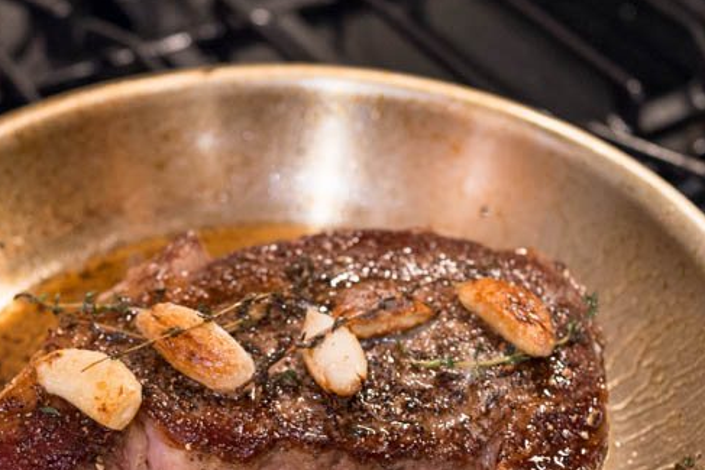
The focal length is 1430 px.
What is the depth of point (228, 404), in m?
0.405
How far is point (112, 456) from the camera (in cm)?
40.6
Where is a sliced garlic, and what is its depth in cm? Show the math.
Location: (196, 346)
Edge pixels: (139, 311), (248, 381)
Span in the image = sqrt((248 - 139)^2 + (381 - 311)^2) = 130 px
Actual span: about 3.7 cm
Distance from the camera = focal length * actual span / span in the image = 1430 * 3.7 / 130 = 40.7 cm
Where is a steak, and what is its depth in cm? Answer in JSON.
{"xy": [290, 421], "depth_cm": 40.3}
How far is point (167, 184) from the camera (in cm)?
49.8
